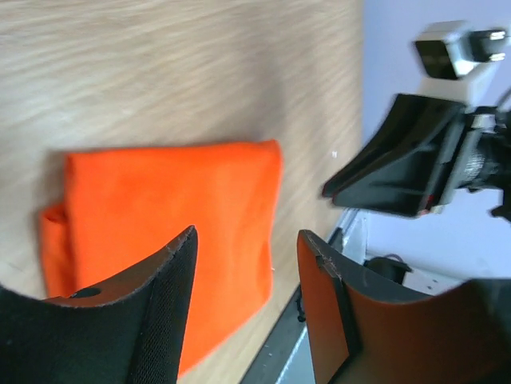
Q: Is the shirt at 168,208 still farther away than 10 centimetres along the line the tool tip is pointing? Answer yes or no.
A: no
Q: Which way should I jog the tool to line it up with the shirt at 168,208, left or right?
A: left
